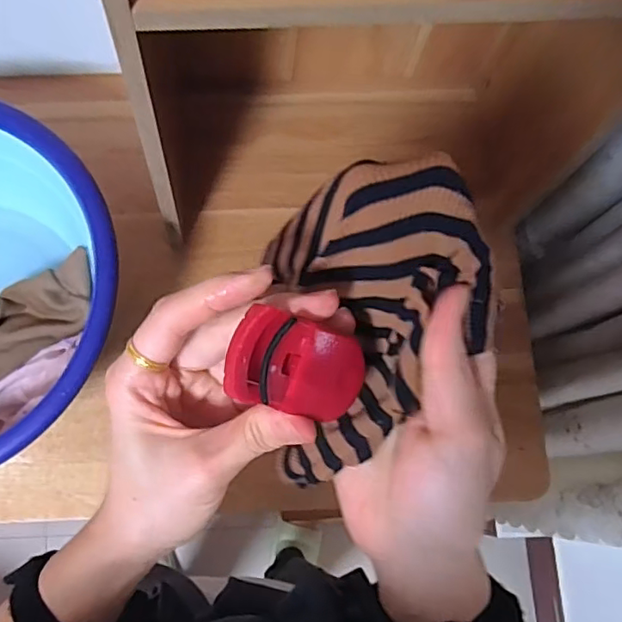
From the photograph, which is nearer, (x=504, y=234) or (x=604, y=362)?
(x=604, y=362)

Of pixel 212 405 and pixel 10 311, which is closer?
pixel 212 405

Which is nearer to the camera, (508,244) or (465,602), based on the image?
(465,602)

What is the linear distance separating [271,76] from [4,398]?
499mm

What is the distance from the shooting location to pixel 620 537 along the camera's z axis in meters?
0.688

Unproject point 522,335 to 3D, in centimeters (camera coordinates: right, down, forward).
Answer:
(23.7, 3.1, 68.8)

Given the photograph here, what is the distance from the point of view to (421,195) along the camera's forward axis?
221 millimetres

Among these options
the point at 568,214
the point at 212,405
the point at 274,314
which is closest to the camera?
the point at 274,314

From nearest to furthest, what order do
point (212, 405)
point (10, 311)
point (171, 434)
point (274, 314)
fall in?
point (274, 314) → point (171, 434) → point (212, 405) → point (10, 311)

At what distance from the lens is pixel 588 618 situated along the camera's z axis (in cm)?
113.9

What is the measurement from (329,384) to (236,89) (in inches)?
23.11

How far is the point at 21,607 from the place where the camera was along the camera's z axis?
0.252 m

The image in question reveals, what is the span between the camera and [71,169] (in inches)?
21.19

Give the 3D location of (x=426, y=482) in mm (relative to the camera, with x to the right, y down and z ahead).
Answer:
(43, 66, 219)

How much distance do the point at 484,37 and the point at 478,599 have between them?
678 mm

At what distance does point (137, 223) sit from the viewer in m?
0.696

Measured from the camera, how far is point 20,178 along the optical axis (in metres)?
0.680

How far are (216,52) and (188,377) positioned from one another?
53.1 centimetres

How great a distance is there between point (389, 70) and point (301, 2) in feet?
1.379

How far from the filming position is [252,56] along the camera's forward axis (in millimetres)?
711

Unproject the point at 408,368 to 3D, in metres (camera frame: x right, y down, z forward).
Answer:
(0.036, 0.023, 0.223)

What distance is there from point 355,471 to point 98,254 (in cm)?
36.9

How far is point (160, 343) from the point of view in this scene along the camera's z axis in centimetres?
22.4
